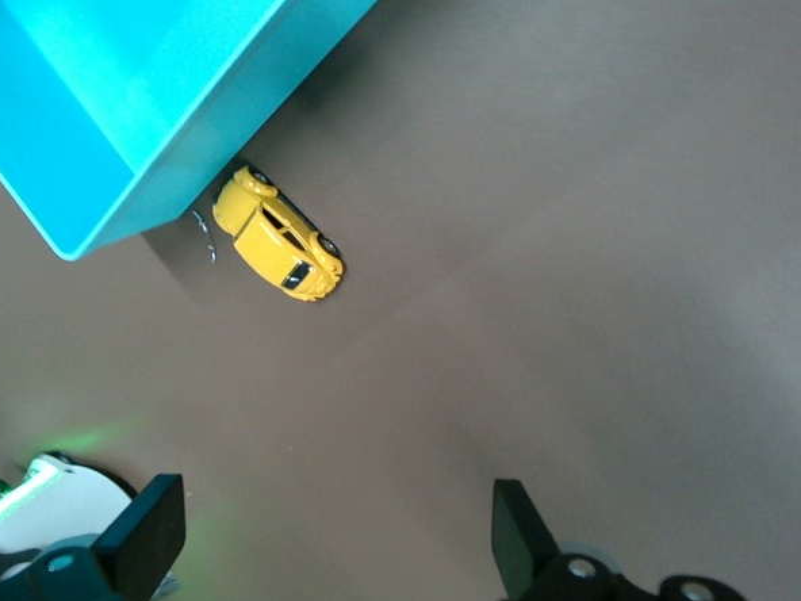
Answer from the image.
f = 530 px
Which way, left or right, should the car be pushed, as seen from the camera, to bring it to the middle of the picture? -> right
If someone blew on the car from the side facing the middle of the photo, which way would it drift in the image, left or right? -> left
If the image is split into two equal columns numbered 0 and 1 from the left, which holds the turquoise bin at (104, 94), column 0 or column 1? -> column 0
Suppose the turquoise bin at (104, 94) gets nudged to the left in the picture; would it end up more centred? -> no
